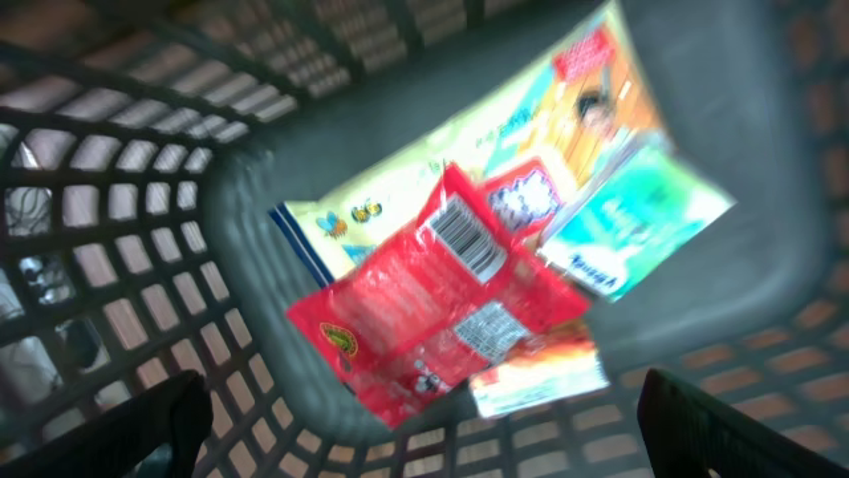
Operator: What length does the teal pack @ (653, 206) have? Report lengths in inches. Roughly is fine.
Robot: 3 in.
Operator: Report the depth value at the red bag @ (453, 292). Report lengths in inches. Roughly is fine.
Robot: 9 in.
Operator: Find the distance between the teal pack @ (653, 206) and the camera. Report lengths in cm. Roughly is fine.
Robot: 20 cm.
